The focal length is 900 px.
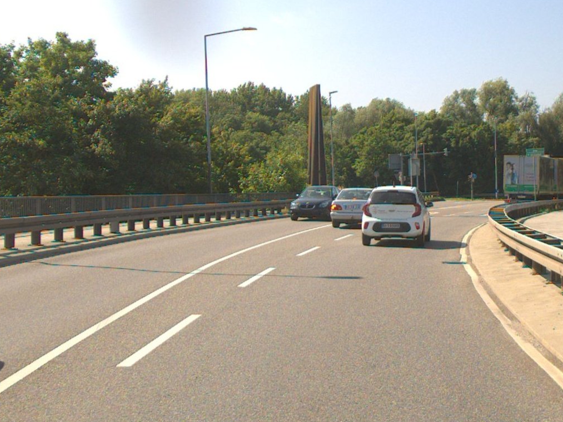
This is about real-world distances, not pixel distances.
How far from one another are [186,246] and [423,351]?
14.9 m

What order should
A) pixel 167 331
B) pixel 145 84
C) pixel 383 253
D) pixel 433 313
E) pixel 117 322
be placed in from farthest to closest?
1. pixel 145 84
2. pixel 383 253
3. pixel 433 313
4. pixel 117 322
5. pixel 167 331

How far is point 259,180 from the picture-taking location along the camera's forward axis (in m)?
55.3

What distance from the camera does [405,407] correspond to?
6.34 m

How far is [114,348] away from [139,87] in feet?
128

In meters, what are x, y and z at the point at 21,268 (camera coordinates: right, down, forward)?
(-4.81, 1.01, 16.95)

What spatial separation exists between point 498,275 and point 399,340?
612 cm

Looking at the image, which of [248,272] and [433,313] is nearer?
[433,313]

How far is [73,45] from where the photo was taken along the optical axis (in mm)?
47285

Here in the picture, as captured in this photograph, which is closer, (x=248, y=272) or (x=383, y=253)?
(x=248, y=272)

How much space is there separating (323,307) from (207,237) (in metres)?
15.7

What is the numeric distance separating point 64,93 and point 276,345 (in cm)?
3812

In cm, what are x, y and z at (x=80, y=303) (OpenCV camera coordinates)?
(-264, 116, 1202)

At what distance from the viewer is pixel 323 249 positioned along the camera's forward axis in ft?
71.5

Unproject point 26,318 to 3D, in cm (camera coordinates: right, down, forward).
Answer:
(-295, 119, 1064)

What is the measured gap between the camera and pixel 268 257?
1923cm

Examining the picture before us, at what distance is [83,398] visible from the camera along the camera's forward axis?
6.78 metres

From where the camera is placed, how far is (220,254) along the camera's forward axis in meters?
20.0

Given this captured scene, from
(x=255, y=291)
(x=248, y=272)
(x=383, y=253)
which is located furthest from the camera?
(x=383, y=253)

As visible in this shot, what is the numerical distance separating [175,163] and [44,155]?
6.35 metres

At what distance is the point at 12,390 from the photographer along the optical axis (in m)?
7.05

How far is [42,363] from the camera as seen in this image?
26.3ft

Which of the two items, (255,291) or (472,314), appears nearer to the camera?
(472,314)
